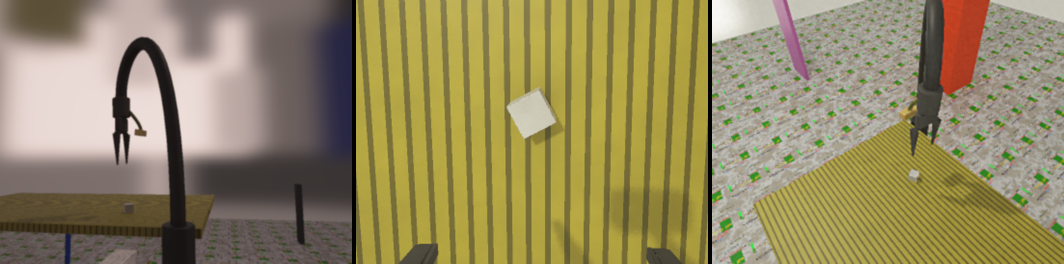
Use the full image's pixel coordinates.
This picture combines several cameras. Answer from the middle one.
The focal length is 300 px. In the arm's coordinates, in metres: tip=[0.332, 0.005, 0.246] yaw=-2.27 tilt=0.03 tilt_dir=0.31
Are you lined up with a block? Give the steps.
Block: pixel (532, 113)
Where the gripper would land: (544, 131)
Gap right in the image ≈ -0.011 m
Gap up in the image ≈ 0.023 m
Image right, in the arm's axes = (cos(yaw), sin(yaw)) = (cos(-2.27), sin(-2.27)) = (-0.644, -0.765)
Image up, in the arm's axes = (-sin(yaw), cos(yaw)) = (0.765, -0.644)
Move = gap right × image right + gap up × image up = -0.011 × (-0.644, -0.765) + 0.023 × (0.765, -0.644) = (0.025, -0.006) m
Goal = tip + move = (0.332, 0.005) + (0.025, -0.006) = (0.357, -0.001) m
Length of the move = √(0.025² + (-0.006)²) = 0.026 m
Lined up (within 0.02 m)? 0.026 ≥ 0.02, so no
